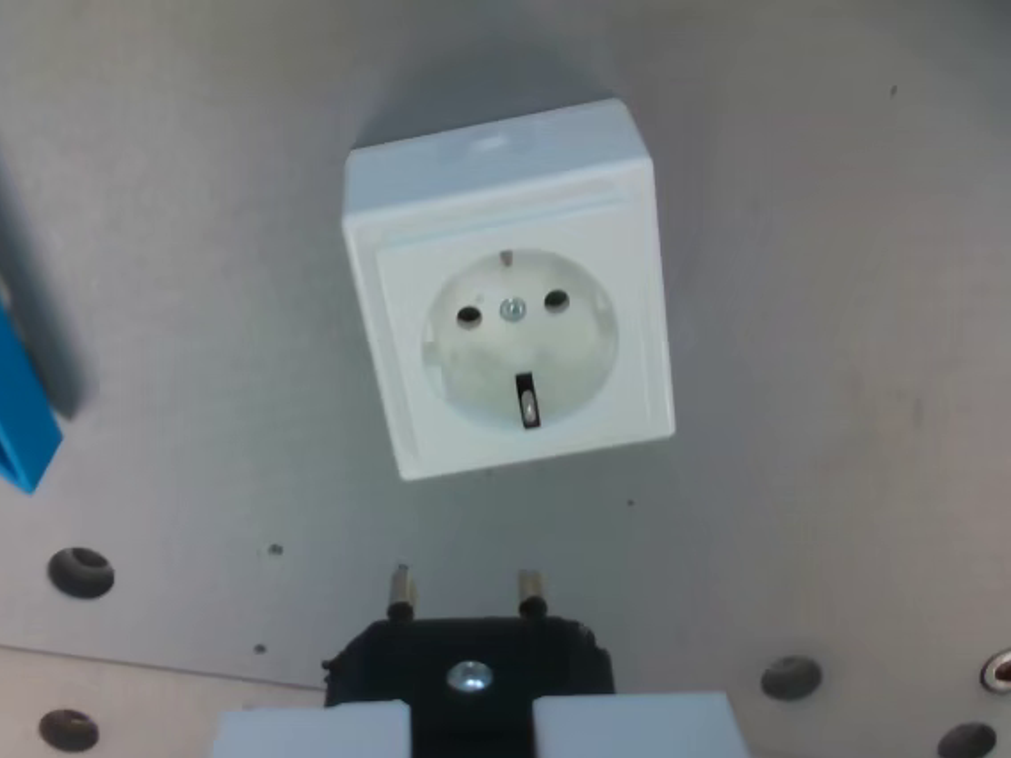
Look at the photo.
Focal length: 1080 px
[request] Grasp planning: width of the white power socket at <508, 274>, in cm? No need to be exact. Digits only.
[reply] 6
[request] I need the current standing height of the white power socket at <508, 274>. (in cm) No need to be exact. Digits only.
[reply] 5
